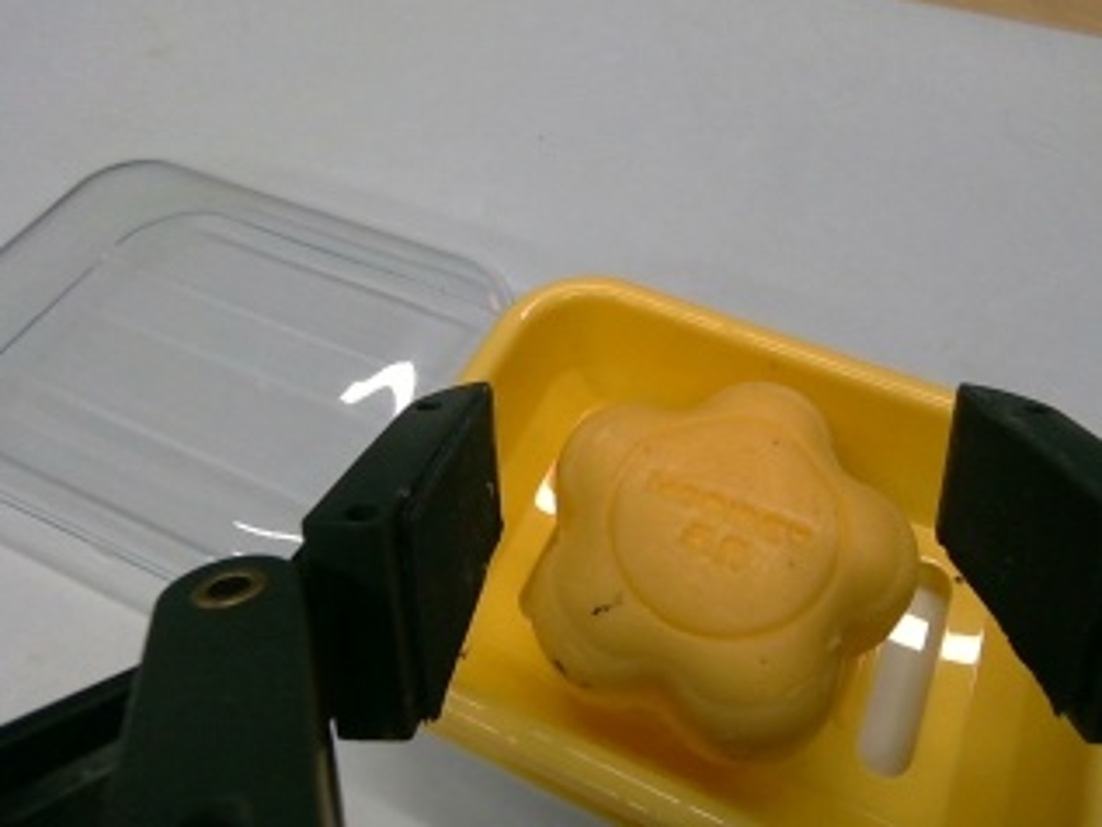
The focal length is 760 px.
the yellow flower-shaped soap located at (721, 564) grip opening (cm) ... 6.0
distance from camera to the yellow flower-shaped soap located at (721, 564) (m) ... 0.116
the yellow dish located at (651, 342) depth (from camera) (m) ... 0.160
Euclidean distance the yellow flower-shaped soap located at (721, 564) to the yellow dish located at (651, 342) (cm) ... 5.9
